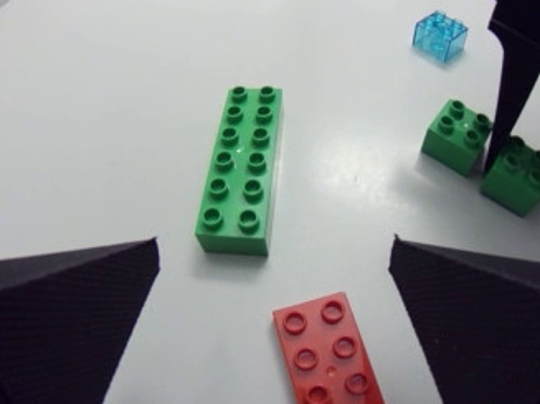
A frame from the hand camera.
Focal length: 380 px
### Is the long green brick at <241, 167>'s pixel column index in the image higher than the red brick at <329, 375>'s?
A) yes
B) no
B)

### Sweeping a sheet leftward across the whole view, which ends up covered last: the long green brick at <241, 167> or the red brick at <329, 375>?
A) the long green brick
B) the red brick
A)

